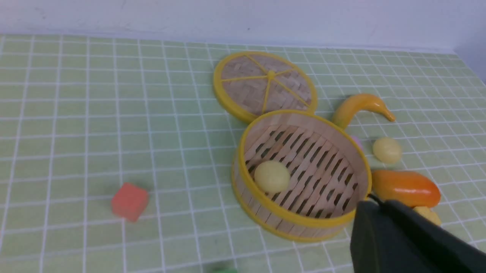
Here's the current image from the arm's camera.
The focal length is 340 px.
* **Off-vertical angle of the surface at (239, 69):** 79°
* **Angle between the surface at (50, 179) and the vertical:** 90°
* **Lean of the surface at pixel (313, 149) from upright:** 89°
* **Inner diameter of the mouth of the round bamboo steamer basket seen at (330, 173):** 215mm
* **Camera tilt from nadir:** 42°
